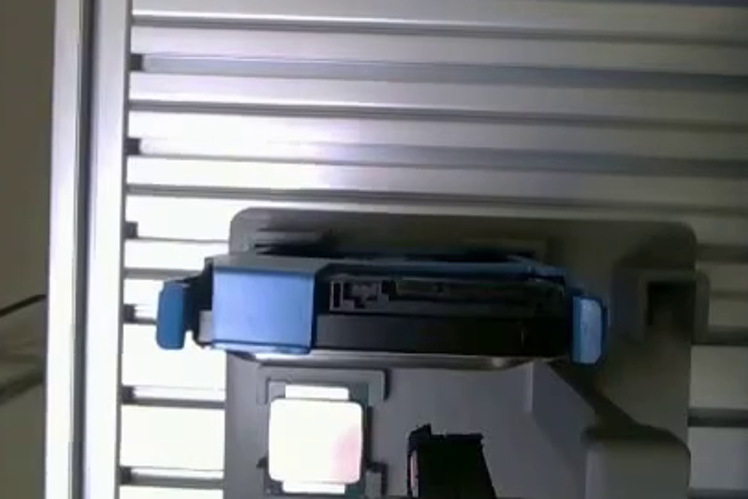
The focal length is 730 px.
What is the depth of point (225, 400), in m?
0.338
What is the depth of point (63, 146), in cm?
34.4
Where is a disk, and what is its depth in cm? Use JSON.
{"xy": [408, 310], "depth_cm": 18.9}
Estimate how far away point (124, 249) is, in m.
0.347
